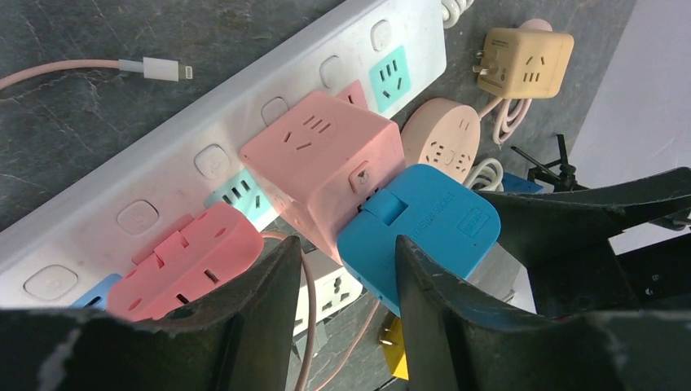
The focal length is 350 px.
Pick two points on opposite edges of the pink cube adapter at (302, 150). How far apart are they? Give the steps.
Real size ≈ 6.3 cm
Opposite edges: (266, 127), (369, 195)
Apparent size = √((369 - 266)² + (195 - 127)²) = 123 px
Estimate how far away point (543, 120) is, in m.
0.54
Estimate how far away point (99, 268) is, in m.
0.16
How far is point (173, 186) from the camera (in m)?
0.17
